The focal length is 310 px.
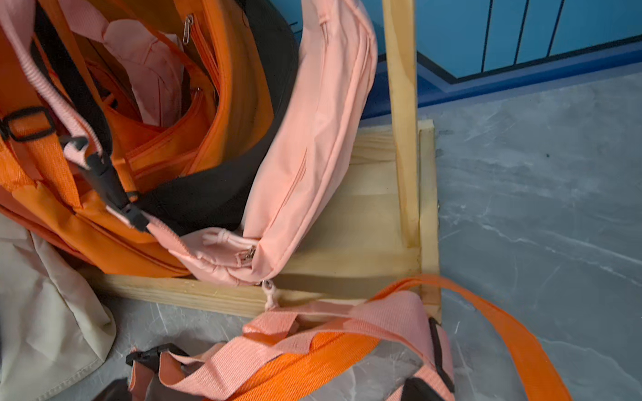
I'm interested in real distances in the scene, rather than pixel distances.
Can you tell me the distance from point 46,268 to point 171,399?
0.202 meters

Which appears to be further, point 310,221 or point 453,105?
point 453,105

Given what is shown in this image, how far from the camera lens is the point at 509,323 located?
0.820 ft

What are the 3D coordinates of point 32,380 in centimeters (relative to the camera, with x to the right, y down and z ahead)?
(-31.2, 18.3, 27.4)

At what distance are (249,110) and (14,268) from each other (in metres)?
0.303

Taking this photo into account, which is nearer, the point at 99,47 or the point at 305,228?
the point at 305,228

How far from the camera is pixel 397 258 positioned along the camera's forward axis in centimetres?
35.8

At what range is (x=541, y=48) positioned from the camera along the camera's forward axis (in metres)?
0.472

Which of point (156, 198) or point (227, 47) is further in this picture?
point (227, 47)

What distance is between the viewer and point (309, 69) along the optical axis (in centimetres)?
27.3

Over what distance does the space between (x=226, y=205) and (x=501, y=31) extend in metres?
0.415

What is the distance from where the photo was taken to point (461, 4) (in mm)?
435

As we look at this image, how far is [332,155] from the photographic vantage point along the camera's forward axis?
0.921ft

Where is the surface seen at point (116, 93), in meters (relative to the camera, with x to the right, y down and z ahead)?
(-0.252, -0.124, 0.347)

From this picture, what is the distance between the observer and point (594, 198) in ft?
1.166

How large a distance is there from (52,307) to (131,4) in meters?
0.355

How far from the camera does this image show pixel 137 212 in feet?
0.745

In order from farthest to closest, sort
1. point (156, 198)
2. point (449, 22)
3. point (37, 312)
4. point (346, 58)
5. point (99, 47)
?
1. point (449, 22)
2. point (99, 47)
3. point (37, 312)
4. point (346, 58)
5. point (156, 198)

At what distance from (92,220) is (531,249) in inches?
16.34

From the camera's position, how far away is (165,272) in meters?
0.319

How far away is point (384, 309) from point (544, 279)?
172 mm

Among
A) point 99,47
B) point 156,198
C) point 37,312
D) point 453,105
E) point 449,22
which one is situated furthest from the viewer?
point 453,105

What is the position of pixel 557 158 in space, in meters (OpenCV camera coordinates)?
(0.253, -0.041, 0.394)
